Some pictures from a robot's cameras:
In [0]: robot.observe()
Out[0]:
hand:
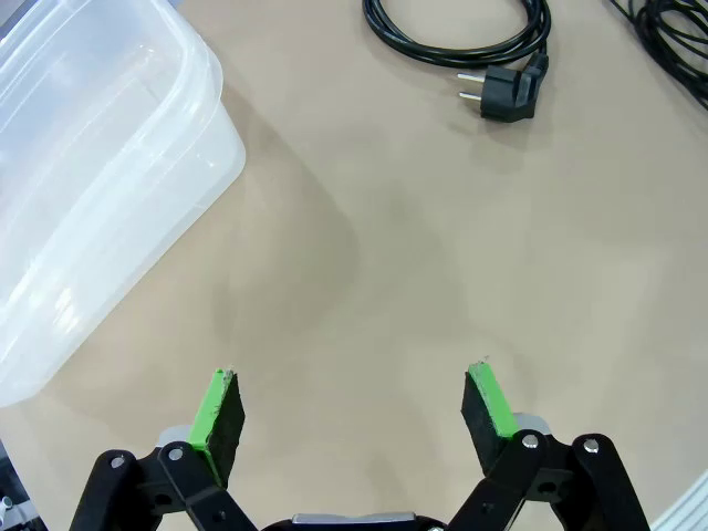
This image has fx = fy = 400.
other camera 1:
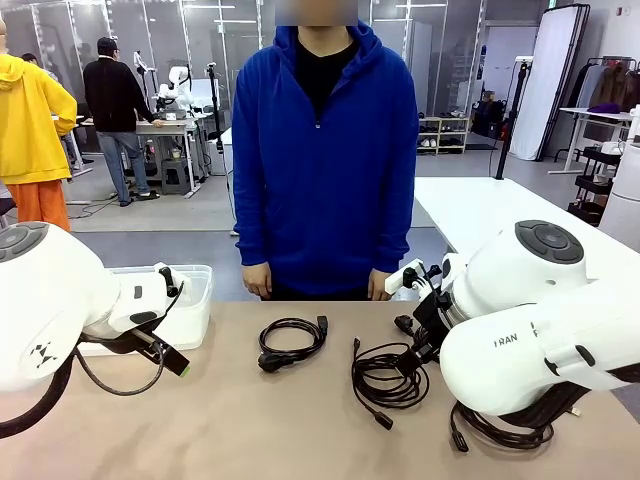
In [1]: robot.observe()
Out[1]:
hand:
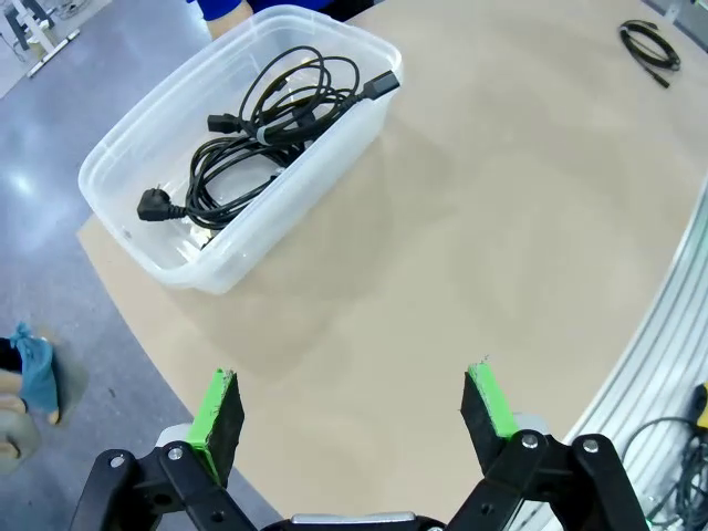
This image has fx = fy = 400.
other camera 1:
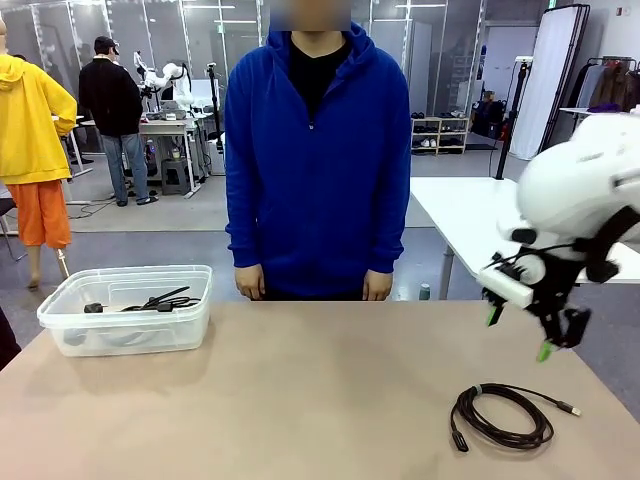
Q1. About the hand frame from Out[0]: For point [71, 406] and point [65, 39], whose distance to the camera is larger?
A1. Point [71, 406]

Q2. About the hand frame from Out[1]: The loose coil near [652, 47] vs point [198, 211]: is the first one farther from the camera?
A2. Yes

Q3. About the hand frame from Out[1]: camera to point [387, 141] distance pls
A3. Approximately 0.470 m

